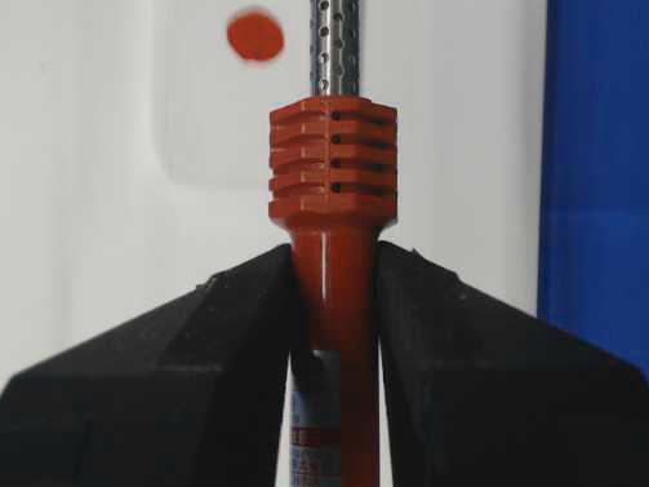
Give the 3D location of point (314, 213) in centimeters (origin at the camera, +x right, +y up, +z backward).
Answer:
(-0.2, 0.5, -14.6)

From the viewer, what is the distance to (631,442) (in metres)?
0.073

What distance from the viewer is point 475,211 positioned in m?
0.307

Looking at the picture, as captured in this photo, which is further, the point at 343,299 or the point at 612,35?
the point at 612,35

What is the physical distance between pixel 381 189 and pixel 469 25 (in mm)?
173

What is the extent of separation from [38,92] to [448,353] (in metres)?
0.233

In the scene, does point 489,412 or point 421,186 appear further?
point 421,186

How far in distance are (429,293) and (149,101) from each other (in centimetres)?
19.7

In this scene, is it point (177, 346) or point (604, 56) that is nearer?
point (177, 346)

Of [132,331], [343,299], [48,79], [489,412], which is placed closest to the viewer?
[489,412]

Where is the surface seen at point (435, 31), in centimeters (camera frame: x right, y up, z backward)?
(4.0, 7.7, -30.3)

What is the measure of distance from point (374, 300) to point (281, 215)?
0.074ft

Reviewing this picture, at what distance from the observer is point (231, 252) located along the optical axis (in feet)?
0.964

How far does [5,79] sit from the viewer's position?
0.282 meters

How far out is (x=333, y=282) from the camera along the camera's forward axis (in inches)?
5.82

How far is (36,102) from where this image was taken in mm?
283

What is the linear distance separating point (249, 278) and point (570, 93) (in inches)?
8.81

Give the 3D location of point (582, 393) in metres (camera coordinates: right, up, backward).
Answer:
(0.024, -0.014, -0.078)

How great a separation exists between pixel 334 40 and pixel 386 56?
0.149 metres

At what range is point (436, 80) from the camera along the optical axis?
0.995 feet

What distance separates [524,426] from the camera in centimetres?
7.4

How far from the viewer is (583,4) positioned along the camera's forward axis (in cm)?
31.4

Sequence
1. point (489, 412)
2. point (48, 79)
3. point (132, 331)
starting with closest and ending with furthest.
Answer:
point (489, 412) < point (132, 331) < point (48, 79)
